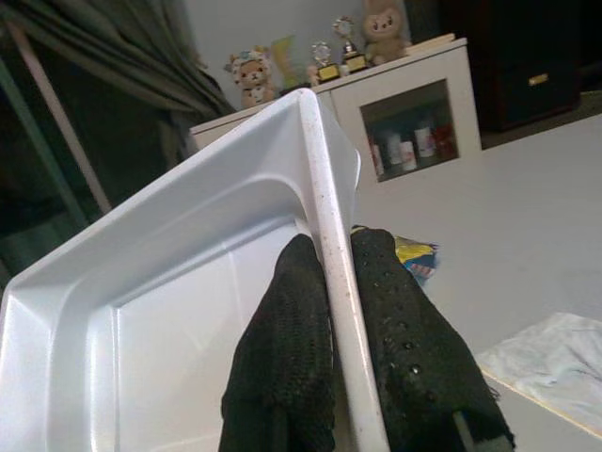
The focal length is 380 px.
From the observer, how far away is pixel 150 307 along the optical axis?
169 millimetres

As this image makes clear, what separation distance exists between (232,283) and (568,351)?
19.1 cm

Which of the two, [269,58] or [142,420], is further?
[269,58]

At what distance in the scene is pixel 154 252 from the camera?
0.490 ft

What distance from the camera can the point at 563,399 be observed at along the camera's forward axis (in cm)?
18.5

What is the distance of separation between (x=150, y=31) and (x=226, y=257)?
1.191m

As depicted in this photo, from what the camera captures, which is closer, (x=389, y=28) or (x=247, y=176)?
(x=247, y=176)

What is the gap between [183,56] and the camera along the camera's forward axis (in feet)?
3.769

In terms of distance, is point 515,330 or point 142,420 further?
point 515,330

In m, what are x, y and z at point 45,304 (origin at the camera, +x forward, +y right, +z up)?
(0.168, -0.115, -0.035)

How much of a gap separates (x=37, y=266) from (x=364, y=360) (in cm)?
15.4

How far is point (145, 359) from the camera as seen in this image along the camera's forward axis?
0.166 metres

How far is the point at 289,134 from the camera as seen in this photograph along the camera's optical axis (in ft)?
0.338

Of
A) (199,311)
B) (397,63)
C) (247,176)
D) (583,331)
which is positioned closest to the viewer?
(247,176)

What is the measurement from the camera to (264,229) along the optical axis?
13.8 cm

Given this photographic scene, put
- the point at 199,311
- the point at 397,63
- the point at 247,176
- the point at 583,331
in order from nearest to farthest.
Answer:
the point at 247,176 < the point at 199,311 < the point at 583,331 < the point at 397,63

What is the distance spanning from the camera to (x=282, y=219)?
0.133 meters

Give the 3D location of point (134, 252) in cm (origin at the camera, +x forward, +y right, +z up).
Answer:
(14.9, -6.7, -1.1)

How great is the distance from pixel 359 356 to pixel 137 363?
137mm

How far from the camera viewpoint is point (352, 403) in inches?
2.52

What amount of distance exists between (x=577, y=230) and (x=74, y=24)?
4.305ft

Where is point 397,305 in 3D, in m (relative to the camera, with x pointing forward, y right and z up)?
(0.064, 0.016, -0.013)

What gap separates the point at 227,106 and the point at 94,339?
1166 millimetres
